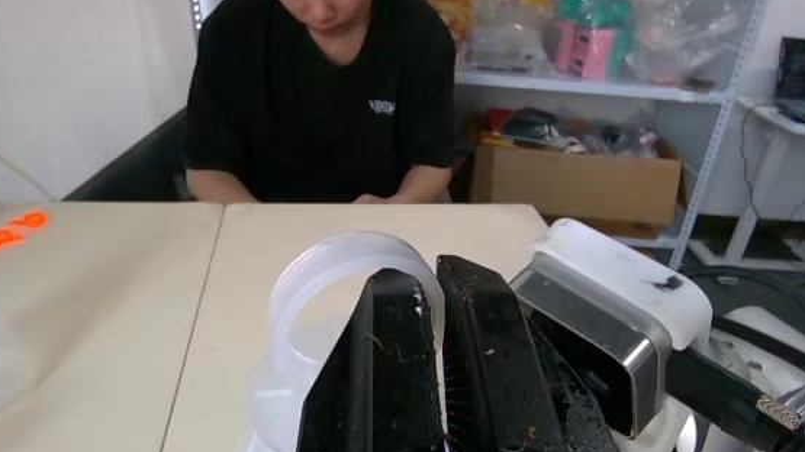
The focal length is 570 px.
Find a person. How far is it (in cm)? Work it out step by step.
Location: (322, 67)
Opposite edges: (197, 42), (453, 42)
Apparent size = 453 − 197 = 256 px
Actual size ≈ 42.9 cm
Depth = focal length × actual size ÷ apparent size = 570 × 42.9 ÷ 256 = 95.5 cm
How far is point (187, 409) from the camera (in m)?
0.41
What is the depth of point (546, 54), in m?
1.64
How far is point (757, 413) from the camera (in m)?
0.12
